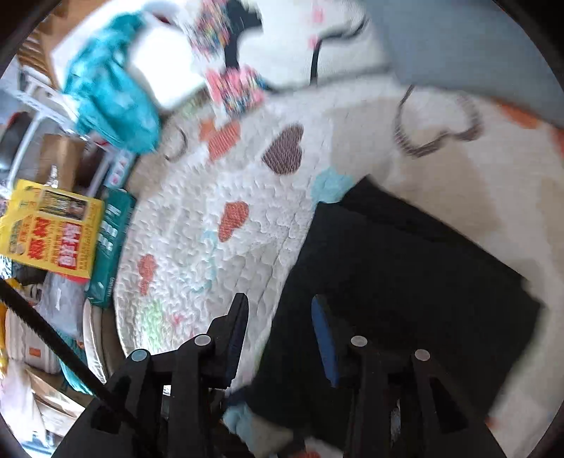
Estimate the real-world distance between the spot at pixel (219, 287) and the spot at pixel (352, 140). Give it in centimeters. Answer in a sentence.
The spot at pixel (352, 140) lies at a distance from the spot at pixel (219, 287) of about 24.6 cm.
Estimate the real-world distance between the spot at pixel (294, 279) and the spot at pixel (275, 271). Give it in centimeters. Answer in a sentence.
The spot at pixel (275, 271) lies at a distance from the spot at pixel (294, 279) of about 5.3 cm.
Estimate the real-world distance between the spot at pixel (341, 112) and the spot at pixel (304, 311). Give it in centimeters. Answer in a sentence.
The spot at pixel (304, 311) lies at a distance from the spot at pixel (341, 112) of about 23.7 cm.
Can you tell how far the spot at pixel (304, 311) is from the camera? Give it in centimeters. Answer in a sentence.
The camera is separated from the spot at pixel (304, 311) by 17.0 cm.
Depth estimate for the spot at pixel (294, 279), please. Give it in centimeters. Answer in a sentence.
In this image, the depth of the spot at pixel (294, 279) is roughly 18.6 cm.
